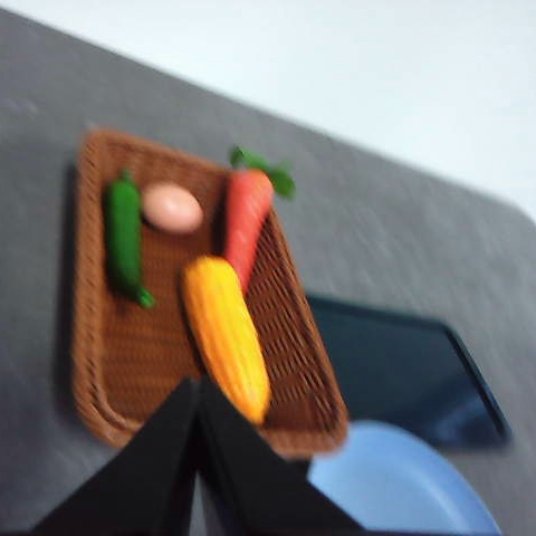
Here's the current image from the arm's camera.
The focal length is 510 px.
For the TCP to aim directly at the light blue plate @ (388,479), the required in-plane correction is 0.16 m right and 0.24 m down.
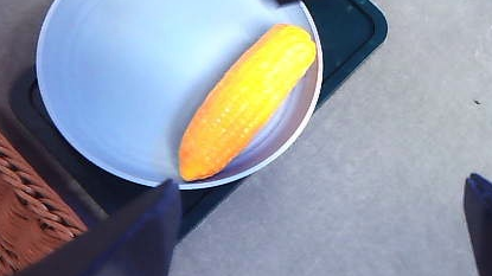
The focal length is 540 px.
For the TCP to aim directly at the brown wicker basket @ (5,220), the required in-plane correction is 0.19 m left and 0.13 m down.
